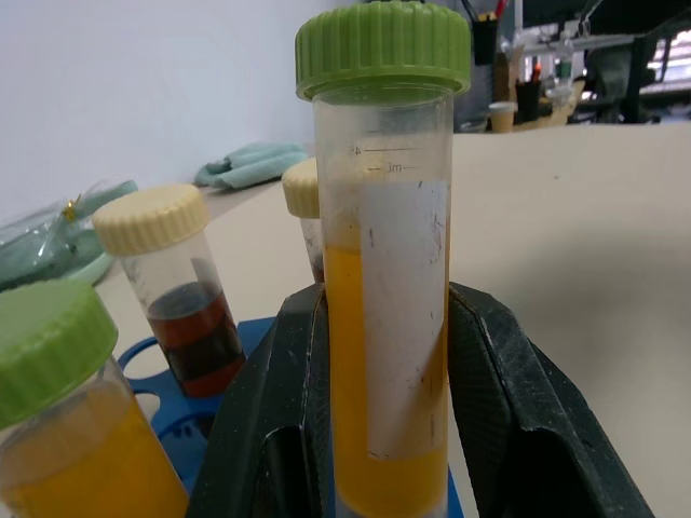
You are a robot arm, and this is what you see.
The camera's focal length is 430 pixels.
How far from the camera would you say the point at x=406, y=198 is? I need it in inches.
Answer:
3.0 inches.
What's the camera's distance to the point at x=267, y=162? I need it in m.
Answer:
0.599 metres.
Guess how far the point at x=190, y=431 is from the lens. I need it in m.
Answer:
0.152 metres.
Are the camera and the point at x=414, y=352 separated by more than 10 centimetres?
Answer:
No.
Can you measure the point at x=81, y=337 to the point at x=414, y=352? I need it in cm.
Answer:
6.0 centimetres.
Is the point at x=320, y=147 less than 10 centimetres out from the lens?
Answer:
Yes.
